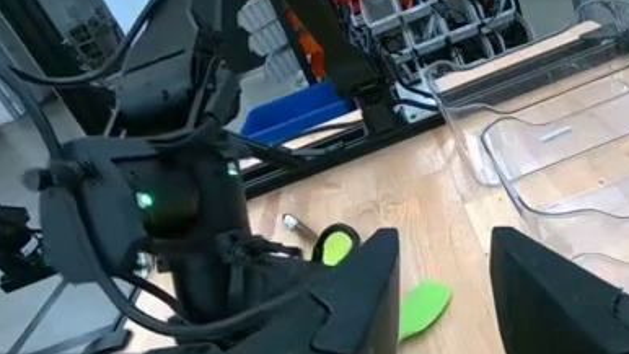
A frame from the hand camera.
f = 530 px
Query: Where along the depth axis is the point at (220, 38), counting from the camera?
Result: ~37.1 centimeters
Query: Where along the depth axis is the point at (380, 211), counting from the camera?
Result: ~61.9 centimeters
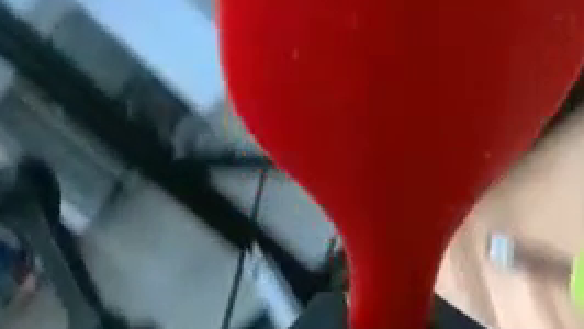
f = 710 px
Query: Where along the depth axis is the point at (306, 159), counting from the camera?
Result: ~7.6 centimeters
Query: Where along the depth axis is the point at (495, 284), counting from the camera?
Result: ~56.6 centimeters
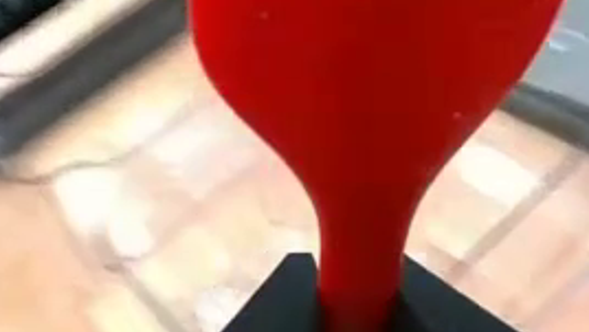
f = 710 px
Query: Where along the depth axis is the point at (403, 172), counting from the camera?
Result: ~7.8 centimeters
Query: Where along the depth axis is the point at (260, 106), counting from the camera?
Result: ~7.5 centimeters
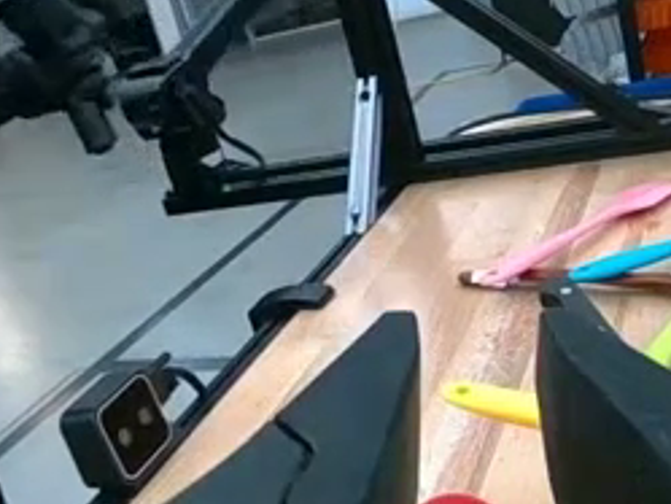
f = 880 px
Query: Where along the depth axis is the point at (281, 297), counting from the camera?
Result: ~63.0 centimeters
Query: Where along the depth axis is the point at (6, 338), counting from the camera?
Result: ~317.3 centimeters
